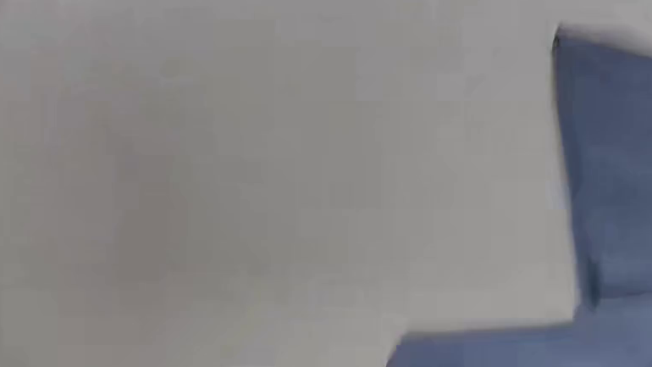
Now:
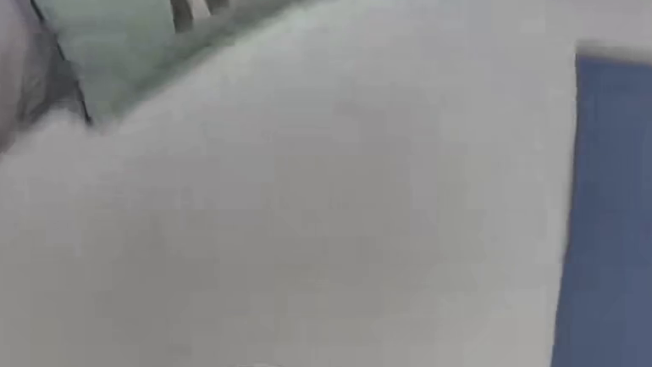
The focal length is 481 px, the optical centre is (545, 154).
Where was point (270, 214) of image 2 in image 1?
[250, 34]
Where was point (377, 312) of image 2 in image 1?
[332, 123]
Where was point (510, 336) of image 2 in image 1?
[450, 159]
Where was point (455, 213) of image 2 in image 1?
[421, 50]
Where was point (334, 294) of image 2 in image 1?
[296, 104]
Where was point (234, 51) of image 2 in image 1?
out of view
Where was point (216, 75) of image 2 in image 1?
out of view
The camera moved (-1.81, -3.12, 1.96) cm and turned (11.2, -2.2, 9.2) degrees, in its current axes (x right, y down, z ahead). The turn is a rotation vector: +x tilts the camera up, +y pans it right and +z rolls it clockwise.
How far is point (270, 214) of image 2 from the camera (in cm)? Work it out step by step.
Match in image 1: (250, 34)
Lens distortion: too large to triangulate
Depth by eye ≈ 27.5 cm
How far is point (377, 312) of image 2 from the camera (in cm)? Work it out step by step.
Match in image 1: (332, 123)
Lens distortion: too large to triangulate
Depth by eye ≈ 22.7 cm
